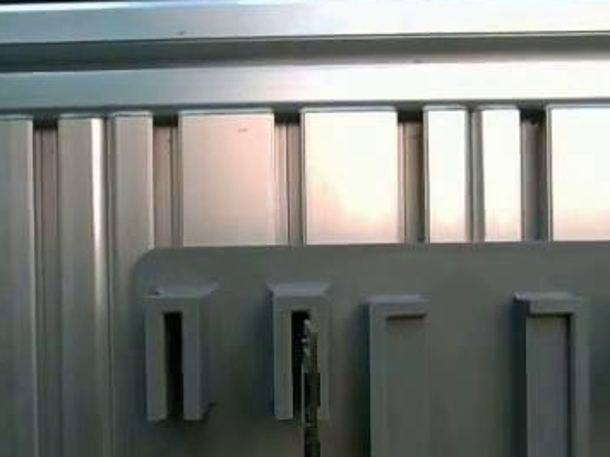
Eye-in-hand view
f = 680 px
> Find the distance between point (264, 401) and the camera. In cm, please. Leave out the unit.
21.1
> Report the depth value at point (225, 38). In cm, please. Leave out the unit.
22.3
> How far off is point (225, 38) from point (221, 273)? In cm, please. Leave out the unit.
7.6
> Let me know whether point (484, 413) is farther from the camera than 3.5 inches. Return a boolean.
True
